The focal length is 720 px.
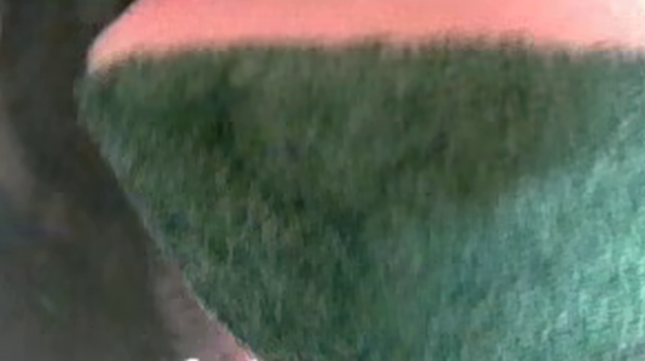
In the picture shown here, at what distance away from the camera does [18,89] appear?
9.2 centimetres

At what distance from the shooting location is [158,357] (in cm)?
10.3

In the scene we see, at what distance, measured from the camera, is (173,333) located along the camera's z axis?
0.10 metres

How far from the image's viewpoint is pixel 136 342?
0.336ft

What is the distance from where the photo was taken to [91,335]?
0.10 metres

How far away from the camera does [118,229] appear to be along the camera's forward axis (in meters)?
0.10

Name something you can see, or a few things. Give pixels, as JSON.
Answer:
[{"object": "green-and-pink sponge", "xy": [439, 215]}]

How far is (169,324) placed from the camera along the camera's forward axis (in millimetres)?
100

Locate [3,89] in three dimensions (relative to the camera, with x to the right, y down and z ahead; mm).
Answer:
(-37, -10, 92)

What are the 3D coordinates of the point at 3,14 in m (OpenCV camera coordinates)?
(-0.035, -0.018, 0.089)

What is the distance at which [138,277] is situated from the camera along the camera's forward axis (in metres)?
0.10
